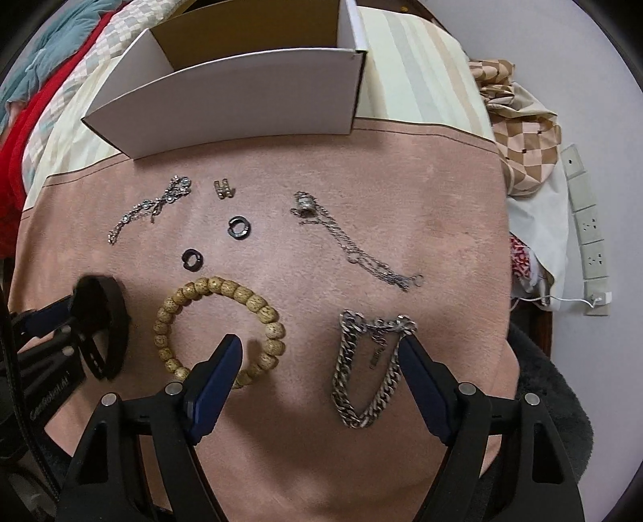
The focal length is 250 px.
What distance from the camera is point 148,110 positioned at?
9.7 cm

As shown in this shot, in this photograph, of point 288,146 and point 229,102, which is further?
point 288,146

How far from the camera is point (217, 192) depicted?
0.139 metres

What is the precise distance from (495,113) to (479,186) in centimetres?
54.7

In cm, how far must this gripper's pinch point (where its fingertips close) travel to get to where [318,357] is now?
1.0

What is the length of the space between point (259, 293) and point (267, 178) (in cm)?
7.0

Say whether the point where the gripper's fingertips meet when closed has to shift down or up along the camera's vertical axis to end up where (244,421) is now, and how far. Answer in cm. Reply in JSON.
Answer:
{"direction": "down", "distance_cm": 5.4}

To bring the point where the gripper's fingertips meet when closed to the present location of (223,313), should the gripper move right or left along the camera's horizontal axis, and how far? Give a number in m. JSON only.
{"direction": "left", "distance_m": 0.056}

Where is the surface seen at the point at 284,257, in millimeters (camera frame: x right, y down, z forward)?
(-19, -9, 137)

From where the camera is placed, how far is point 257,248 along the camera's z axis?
13.8cm

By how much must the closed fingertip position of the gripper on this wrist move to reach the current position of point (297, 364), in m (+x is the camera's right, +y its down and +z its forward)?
(-0.014, 0.014, 0.001)

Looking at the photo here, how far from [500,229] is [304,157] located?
144 mm

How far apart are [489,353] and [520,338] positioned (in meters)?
0.149

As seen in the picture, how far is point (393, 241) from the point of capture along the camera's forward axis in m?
0.138

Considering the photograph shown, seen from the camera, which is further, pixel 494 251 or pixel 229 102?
pixel 494 251

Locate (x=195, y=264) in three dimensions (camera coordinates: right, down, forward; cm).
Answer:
(-7.4, -0.5, 13.5)

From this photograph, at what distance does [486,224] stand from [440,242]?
43 millimetres

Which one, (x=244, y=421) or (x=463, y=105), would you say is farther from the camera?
(x=463, y=105)

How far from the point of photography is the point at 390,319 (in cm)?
13.3

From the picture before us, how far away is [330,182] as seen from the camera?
5.58 inches

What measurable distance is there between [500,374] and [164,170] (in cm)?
29.8

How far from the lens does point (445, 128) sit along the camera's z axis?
147 mm

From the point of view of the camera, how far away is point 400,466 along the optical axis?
121 mm

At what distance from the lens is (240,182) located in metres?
0.142

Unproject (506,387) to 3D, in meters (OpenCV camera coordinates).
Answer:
(0.153, 0.094, 0.143)
